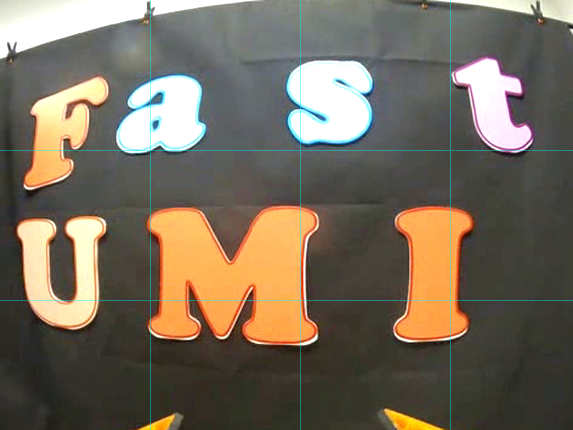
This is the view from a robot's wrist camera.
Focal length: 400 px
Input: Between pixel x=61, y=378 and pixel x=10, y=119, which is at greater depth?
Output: Pixel x=10, y=119
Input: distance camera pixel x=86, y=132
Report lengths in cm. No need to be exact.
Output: 84 centimetres
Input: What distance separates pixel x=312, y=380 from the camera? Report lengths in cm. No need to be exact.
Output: 68 centimetres
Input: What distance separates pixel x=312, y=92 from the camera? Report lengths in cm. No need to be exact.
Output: 80 centimetres
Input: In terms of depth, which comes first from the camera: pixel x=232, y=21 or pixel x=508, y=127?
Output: Pixel x=508, y=127
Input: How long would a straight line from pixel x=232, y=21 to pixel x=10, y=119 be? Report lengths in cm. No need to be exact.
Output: 68 centimetres
